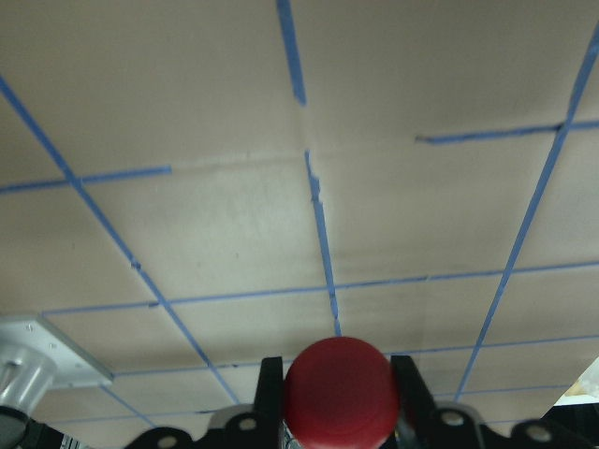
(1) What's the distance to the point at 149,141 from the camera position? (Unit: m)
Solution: 0.403 m, roughly.
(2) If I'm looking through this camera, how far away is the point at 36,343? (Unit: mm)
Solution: Looks like 687 mm.
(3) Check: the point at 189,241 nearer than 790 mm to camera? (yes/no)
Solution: Yes.
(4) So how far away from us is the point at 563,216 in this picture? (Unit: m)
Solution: Roughly 0.502 m from the viewpoint.
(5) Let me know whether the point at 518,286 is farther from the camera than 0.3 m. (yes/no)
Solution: Yes.
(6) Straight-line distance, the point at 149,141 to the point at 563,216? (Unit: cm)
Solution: ~46.1 cm
